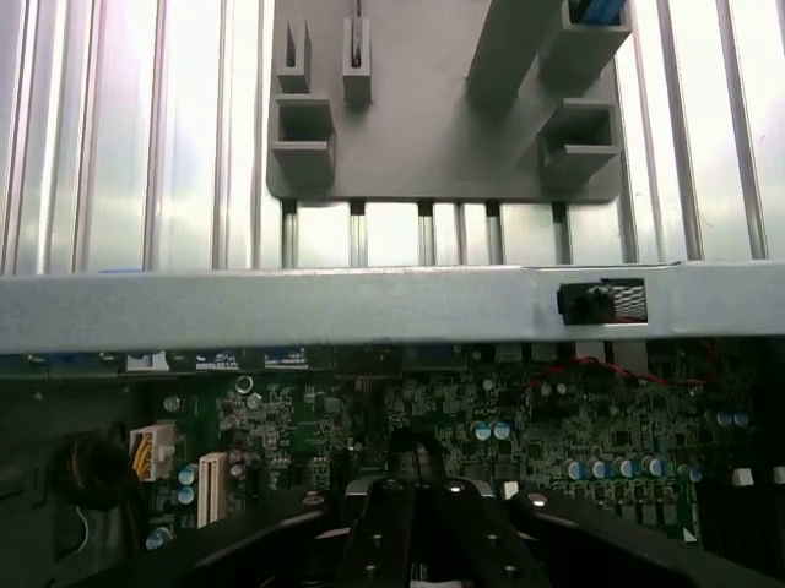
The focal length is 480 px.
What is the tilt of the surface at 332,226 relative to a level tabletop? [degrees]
0°.

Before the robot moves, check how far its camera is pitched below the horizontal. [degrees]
80°.

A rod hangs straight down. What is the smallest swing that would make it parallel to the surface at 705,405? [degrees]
90°.

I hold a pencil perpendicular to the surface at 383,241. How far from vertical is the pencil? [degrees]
2°.

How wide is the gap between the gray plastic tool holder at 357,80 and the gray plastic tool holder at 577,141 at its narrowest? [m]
0.099 meters.

